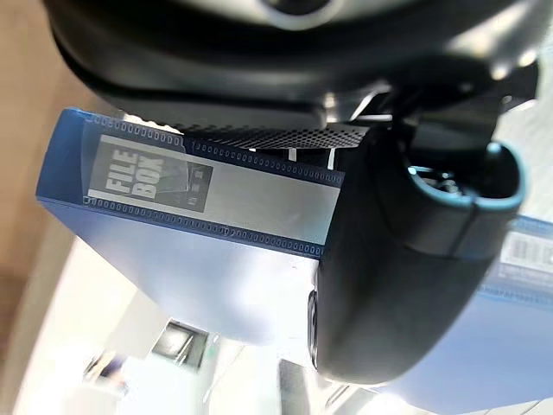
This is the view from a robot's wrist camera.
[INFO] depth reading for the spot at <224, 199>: 3 inches.
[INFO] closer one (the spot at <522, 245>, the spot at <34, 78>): The spot at <522, 245>.
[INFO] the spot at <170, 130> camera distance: 3 inches.
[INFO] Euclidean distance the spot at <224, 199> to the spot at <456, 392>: 8 inches.
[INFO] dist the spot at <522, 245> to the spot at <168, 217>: 5 inches.
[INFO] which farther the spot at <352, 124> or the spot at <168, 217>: The spot at <168, 217>.
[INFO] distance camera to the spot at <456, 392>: 7 inches.
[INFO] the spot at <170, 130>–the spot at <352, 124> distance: 2 inches.
